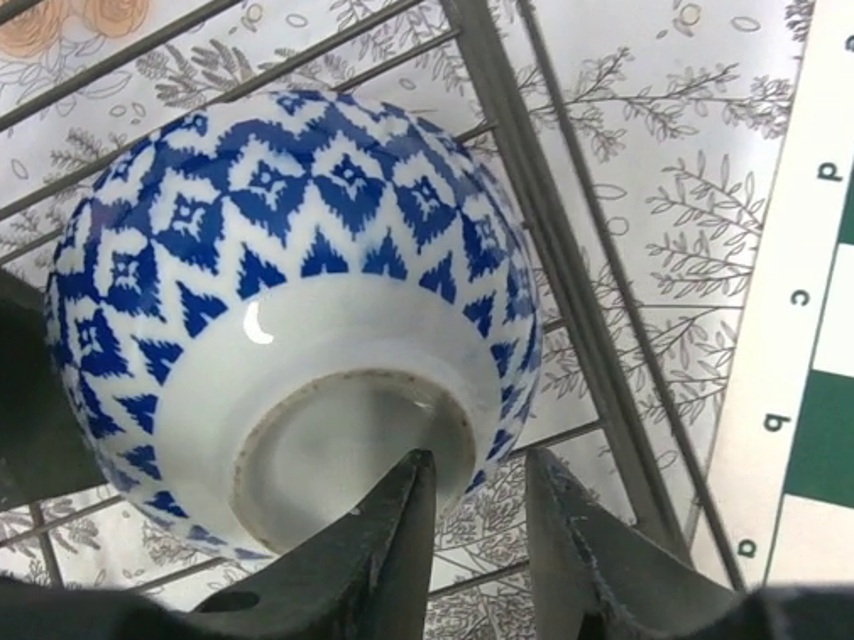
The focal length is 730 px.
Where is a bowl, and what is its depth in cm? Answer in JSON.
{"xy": [293, 320], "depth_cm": 13.3}
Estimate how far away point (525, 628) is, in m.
0.23
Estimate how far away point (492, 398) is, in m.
0.15
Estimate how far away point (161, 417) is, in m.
0.14
